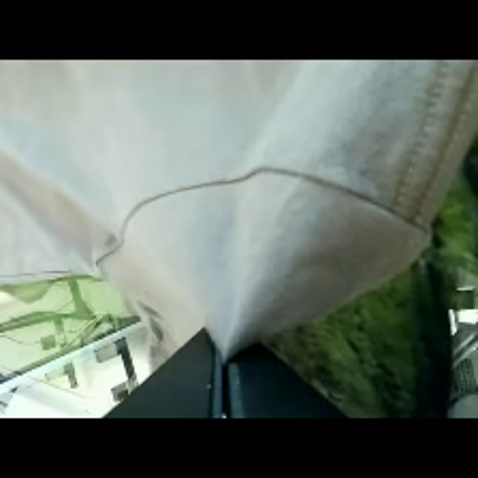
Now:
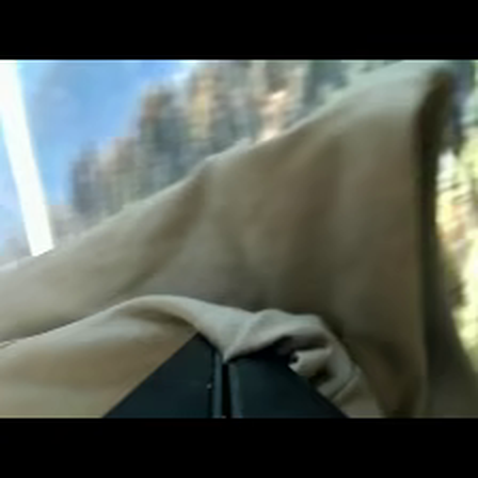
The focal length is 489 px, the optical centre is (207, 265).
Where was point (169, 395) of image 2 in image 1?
on the gripper
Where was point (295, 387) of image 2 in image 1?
on the gripper
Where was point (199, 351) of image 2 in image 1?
on the gripper
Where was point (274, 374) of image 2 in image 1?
on the gripper
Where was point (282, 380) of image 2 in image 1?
on the gripper
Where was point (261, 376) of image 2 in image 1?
on the gripper
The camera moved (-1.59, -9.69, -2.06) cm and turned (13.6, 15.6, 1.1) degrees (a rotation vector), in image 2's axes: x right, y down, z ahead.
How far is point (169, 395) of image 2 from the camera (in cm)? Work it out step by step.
Match in image 1: it moves with the camera, so can't triangulate
Depth by eye ≈ 10.8 cm
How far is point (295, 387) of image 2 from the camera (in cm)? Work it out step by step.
Match in image 1: it moves with the camera, so can't triangulate
Depth by eye ≈ 11.6 cm
